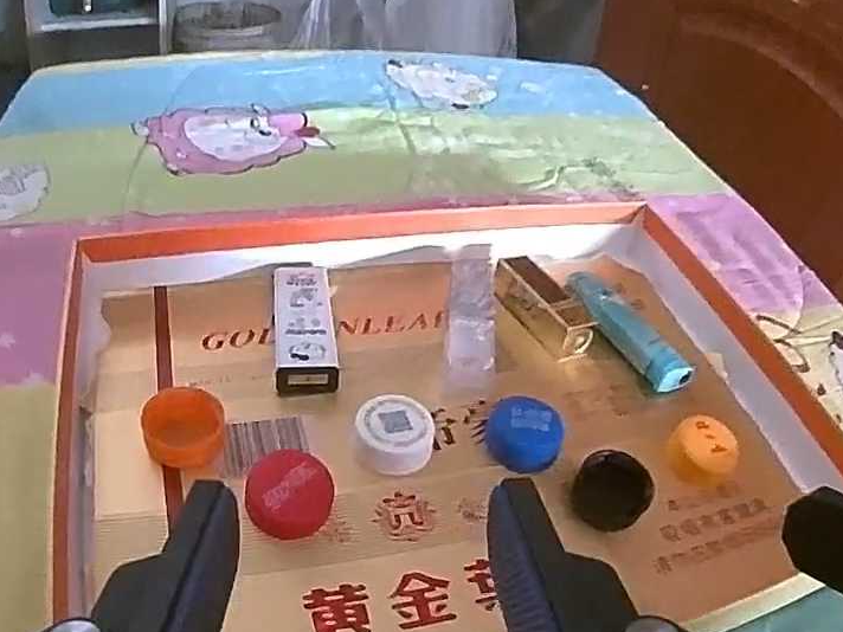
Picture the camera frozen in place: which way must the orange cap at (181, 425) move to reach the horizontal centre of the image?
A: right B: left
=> A
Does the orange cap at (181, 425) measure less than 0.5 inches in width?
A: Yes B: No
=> B
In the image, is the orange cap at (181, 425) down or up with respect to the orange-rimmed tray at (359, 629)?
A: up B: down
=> A
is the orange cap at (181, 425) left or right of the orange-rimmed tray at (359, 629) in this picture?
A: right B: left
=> B
